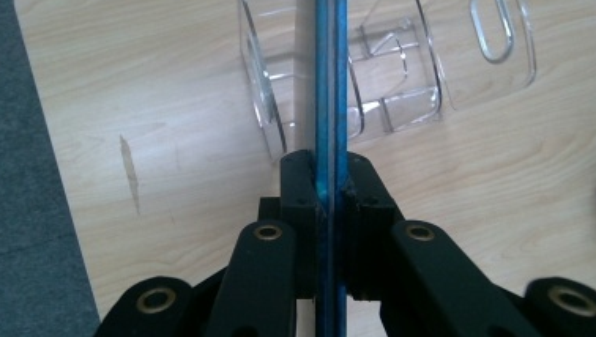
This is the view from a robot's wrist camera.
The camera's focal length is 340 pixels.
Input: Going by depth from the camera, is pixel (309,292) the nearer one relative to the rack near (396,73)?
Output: Yes.
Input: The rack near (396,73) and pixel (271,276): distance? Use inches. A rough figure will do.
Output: Roughly 17 in.
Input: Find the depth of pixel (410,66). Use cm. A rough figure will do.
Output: Roughly 45 cm.
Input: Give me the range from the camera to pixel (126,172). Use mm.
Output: Roughly 388 mm.
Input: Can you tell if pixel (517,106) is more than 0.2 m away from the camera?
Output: Yes.
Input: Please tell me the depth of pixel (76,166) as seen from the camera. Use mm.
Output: Roughly 379 mm.
